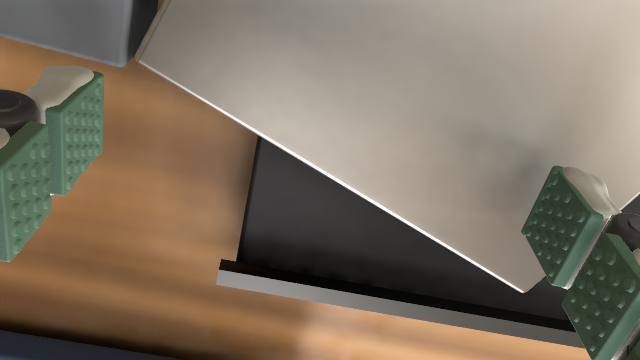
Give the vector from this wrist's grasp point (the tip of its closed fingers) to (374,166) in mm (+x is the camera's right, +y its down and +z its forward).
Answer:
(13, 2, 11)

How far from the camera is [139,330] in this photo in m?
0.239

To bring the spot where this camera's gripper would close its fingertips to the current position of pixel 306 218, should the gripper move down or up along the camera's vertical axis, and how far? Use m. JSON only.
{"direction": "down", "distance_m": 0.019}

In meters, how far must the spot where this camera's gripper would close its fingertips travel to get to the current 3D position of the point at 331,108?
0.013

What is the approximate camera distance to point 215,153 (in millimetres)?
196

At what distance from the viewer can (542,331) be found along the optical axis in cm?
21.1

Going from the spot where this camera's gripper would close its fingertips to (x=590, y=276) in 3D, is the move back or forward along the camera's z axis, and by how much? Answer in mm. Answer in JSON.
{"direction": "back", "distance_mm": 24}

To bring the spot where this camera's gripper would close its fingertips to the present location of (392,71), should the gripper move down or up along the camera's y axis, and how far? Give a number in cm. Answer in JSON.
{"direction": "up", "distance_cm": 2.2}

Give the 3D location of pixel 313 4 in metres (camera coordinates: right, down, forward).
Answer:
(-0.002, -0.043, 0.138)

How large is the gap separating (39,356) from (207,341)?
0.065 meters

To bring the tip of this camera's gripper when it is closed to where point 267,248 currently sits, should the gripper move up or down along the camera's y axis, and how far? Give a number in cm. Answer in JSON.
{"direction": "down", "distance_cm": 3.1}

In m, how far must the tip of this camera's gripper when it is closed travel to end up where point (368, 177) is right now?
0.018

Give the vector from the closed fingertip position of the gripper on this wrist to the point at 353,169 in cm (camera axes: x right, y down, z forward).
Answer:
(0.7, 0.3, 1.2)

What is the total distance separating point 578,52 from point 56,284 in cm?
20.5

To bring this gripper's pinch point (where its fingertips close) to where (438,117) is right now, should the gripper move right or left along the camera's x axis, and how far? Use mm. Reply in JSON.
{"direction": "right", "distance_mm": 30}

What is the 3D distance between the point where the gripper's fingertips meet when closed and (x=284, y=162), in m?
0.036

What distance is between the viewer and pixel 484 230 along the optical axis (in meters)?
0.171

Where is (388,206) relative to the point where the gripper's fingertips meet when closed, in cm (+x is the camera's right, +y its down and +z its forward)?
(1.8, 1.4, 1.8)

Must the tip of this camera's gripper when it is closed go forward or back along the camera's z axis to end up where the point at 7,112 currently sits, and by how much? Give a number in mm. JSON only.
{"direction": "back", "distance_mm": 39}

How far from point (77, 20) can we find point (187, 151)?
0.063 m
